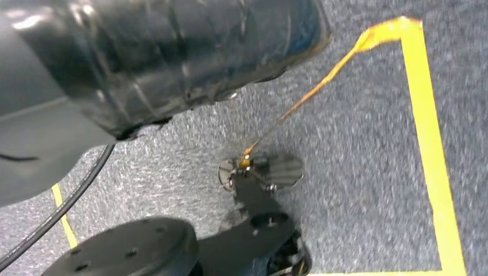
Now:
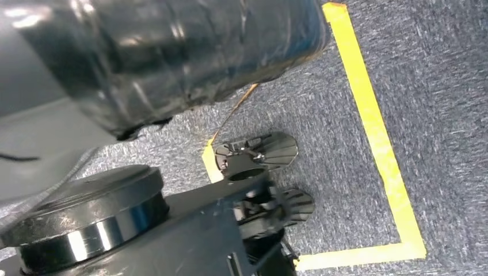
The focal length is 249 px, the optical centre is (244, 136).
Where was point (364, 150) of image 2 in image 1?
[417, 177]
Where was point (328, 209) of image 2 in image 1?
[369, 231]
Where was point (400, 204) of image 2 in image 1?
[446, 234]
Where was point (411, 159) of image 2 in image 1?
[467, 191]
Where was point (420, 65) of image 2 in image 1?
out of view
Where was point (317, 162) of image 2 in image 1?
[364, 183]
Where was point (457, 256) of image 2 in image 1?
out of view
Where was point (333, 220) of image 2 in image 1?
[373, 243]
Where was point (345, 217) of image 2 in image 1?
[386, 241]
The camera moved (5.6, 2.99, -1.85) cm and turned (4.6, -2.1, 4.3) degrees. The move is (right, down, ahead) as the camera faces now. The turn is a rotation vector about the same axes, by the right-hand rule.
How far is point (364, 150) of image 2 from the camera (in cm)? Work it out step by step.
In image 1: (417, 177)
Lens distortion: small
With the camera's turn undone = (417, 177) rotated by (-4.6, 2.1, -4.3) degrees = (437, 185)
Shift in x = 437 - 364 = 73 px
Pixels from centre = 437 - 244 = 193 px
Depth = (focal length × move right - pixels from centre × move ahead) / shift = (249 × 5.6 - 193 × (-1.85)) / 73 = (1394.4 - (-357.05)) / 73 = 1751.45 / 73 = 24.0 cm
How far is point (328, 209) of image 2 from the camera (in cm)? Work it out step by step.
In image 1: (369, 231)
Lens distortion: small
With the camera's turn undone = (369, 231) rotated by (-4.6, 2.1, -4.3) degrees = (393, 246)
Shift in x = 393 - 328 = 65 px
Pixels from centre = 393 - 244 = 149 px
Depth = (focal length × move right - pixels from centre × move ahead) / shift = (249 × 5.6 - 149 × (-1.85)) / 65 = (1394.4 - (-275.65)) / 65 = 1670.05 / 65 = 25.7 cm
